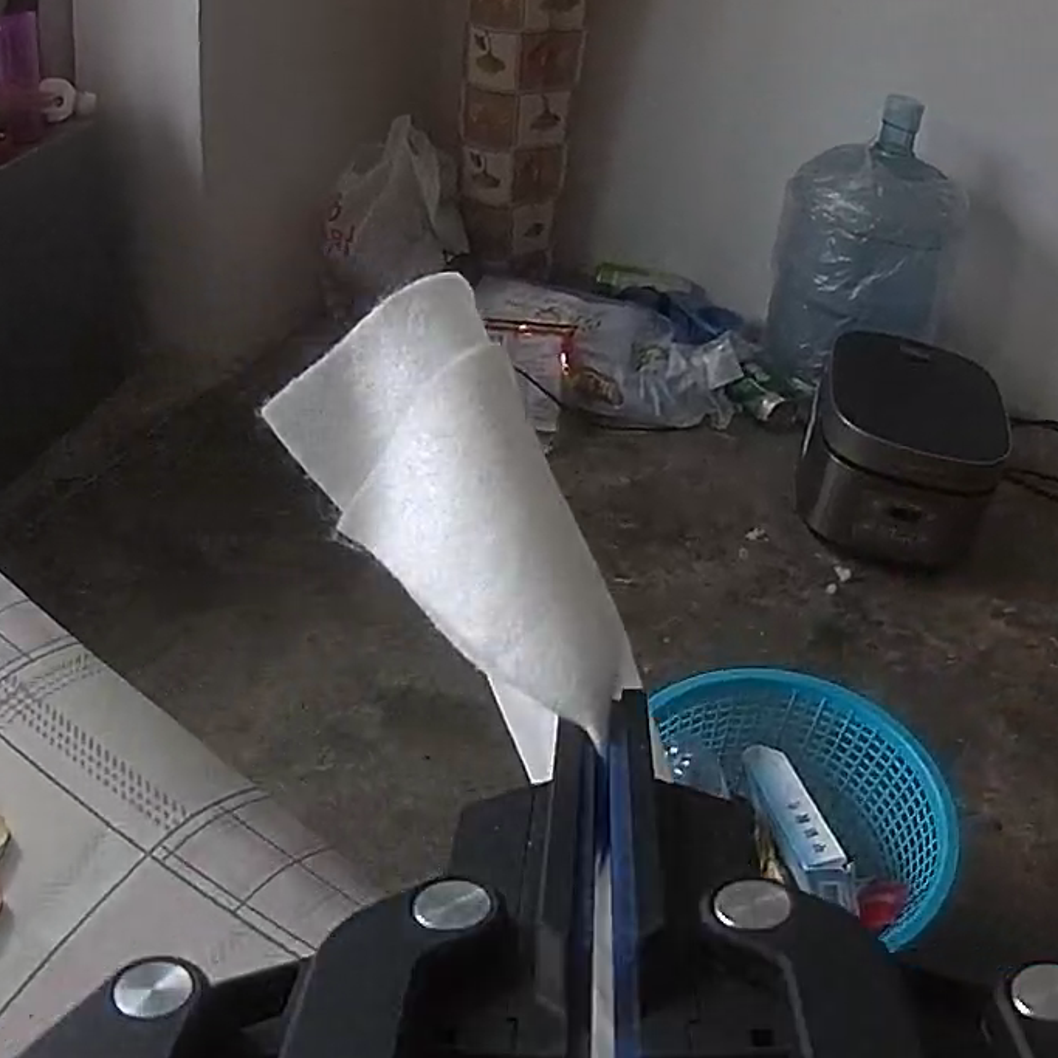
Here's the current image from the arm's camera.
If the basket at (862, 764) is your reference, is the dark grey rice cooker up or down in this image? Up
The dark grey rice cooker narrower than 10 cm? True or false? False
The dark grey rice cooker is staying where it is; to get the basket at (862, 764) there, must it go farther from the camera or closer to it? Farther
